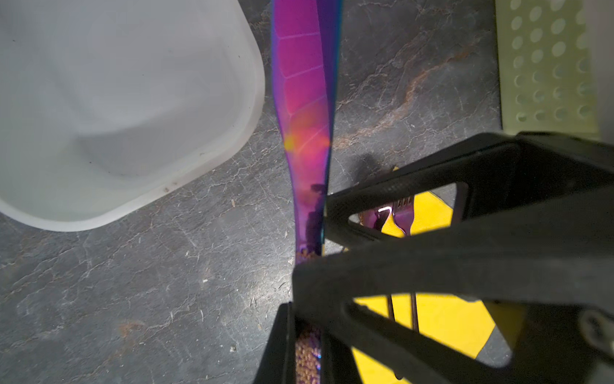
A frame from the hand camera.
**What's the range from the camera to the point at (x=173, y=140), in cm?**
19.7

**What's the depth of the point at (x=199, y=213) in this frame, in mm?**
212

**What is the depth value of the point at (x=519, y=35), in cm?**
19.9

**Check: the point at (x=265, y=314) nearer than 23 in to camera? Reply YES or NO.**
YES

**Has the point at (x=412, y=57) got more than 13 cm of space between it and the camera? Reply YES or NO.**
YES

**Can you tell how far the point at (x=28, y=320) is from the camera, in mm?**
208

